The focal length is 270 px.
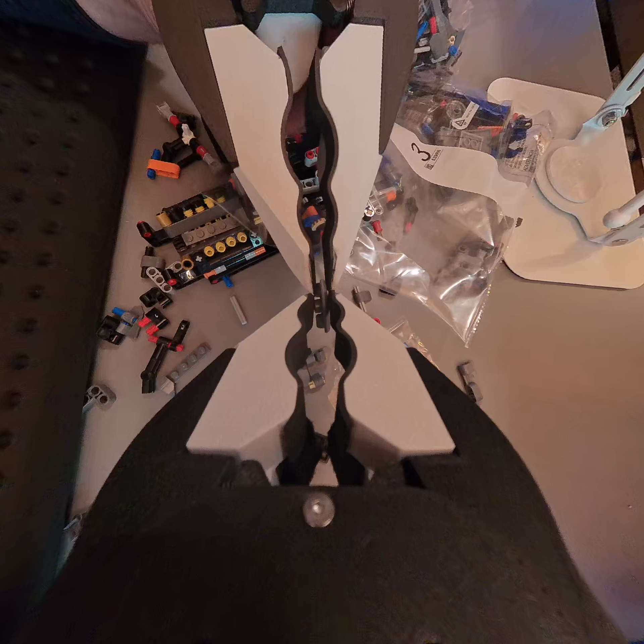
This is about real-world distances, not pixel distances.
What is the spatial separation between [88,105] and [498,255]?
326 mm

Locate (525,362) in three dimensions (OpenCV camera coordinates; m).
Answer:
(0.180, 0.036, 0.240)

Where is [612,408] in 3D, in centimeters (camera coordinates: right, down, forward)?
(26.4, 7.9, 24.5)

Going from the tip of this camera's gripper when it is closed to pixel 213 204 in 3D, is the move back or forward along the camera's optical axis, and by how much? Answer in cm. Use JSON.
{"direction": "forward", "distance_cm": 3.8}

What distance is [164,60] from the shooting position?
0.235 m

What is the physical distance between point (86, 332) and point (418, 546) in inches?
8.67

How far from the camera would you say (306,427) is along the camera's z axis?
7.83 inches

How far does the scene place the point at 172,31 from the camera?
0.089 meters

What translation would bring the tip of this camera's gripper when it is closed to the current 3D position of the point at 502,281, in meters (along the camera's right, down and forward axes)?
(0.167, -0.023, 0.099)

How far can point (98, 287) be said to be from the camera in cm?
18.7

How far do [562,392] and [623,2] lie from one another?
52.0cm

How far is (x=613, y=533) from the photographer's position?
22.4cm

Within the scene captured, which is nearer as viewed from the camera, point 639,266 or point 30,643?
point 30,643

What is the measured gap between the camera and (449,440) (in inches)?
2.57

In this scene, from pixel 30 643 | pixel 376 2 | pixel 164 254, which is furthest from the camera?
pixel 164 254

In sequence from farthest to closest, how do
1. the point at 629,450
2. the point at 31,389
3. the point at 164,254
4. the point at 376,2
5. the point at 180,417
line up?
the point at 629,450 → the point at 164,254 → the point at 31,389 → the point at 376,2 → the point at 180,417

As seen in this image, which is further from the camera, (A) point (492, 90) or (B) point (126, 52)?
(A) point (492, 90)

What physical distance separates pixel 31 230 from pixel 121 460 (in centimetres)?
20.4

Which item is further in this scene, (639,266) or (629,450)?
(639,266)

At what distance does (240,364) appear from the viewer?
0.087 meters

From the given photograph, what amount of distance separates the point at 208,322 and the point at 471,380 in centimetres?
21.9

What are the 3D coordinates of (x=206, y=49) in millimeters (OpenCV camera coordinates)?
(-39, -93, 92)

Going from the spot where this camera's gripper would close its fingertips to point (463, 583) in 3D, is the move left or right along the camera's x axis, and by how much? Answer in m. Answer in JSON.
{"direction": "right", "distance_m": 0.021}

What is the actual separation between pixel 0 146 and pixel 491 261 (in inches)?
13.93

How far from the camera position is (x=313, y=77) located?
4.11 inches

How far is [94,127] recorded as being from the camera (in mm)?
195

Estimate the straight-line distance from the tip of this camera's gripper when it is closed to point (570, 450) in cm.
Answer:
25.9
